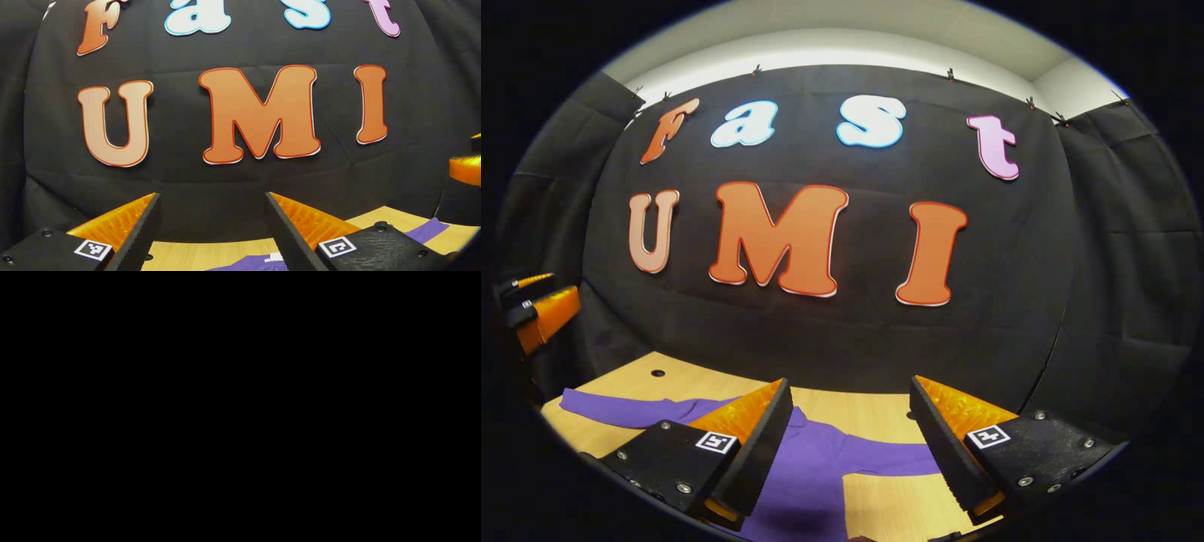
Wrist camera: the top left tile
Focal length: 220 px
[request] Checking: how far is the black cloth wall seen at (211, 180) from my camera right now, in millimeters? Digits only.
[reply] 686
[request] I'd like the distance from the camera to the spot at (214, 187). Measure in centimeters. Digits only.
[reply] 69
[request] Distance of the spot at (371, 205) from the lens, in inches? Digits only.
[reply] 30
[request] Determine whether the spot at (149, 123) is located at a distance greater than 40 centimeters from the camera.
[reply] Yes.
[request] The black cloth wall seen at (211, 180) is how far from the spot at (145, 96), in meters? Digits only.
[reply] 0.39
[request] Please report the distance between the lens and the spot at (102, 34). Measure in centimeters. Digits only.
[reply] 63
